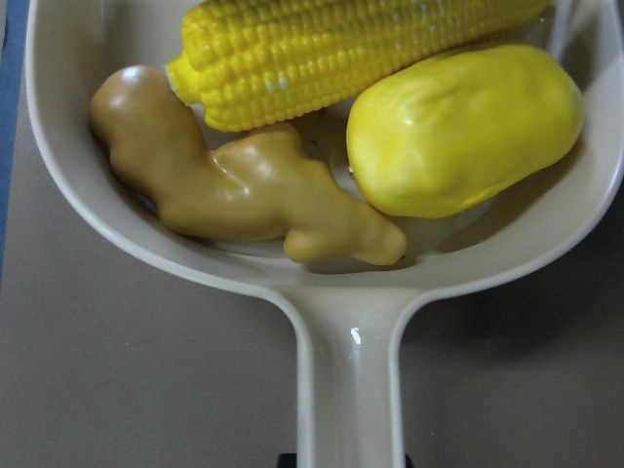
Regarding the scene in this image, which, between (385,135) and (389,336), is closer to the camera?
(389,336)

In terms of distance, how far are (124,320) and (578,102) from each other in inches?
8.00

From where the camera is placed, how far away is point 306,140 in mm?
199

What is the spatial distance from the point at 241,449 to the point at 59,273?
11.0cm

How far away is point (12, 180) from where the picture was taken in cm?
19.9

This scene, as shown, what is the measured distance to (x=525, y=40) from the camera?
20.7 centimetres

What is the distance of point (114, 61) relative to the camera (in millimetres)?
199

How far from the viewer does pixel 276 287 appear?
15.4cm

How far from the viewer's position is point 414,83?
0.162m

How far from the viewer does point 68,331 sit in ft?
0.640

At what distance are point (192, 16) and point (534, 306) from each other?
0.617 feet

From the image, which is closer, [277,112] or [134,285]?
[277,112]

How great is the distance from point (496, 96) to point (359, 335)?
0.098m

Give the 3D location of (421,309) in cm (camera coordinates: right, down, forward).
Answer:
(4.9, 3.3, 20.4)

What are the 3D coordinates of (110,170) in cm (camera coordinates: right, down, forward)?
(-8.0, -2.6, 17.9)

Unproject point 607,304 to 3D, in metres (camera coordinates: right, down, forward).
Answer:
(0.137, 0.031, 0.209)

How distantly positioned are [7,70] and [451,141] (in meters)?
0.195

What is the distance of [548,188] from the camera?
19.0 cm

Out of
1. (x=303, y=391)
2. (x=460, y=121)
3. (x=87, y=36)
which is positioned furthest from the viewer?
(x=87, y=36)

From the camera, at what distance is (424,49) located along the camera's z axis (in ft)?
0.574

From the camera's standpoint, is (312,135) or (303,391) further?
(312,135)

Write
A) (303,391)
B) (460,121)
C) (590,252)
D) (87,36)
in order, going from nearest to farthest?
1. (303,391)
2. (460,121)
3. (87,36)
4. (590,252)

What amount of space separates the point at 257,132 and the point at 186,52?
3.8 cm
